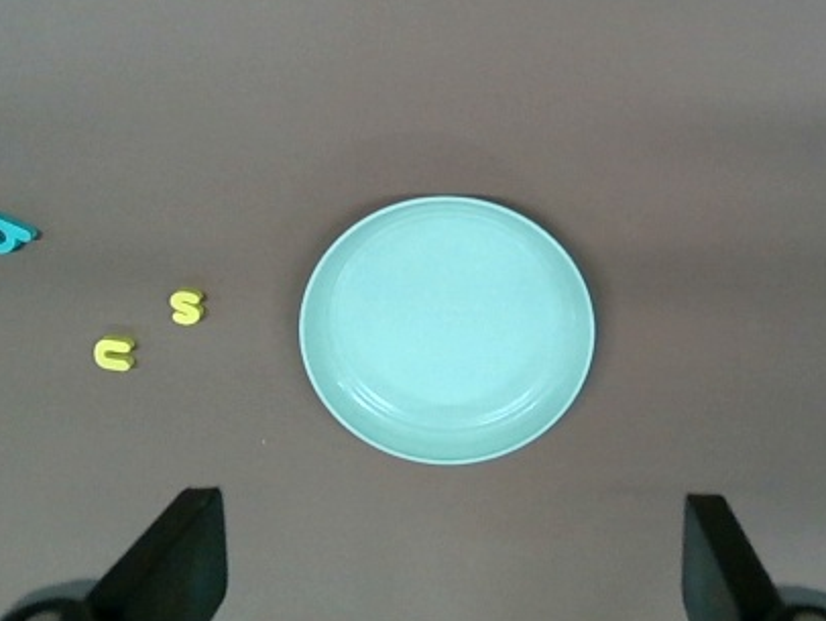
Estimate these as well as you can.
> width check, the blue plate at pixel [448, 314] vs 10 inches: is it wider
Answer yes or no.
No.
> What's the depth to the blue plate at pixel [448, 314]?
21.6 inches.
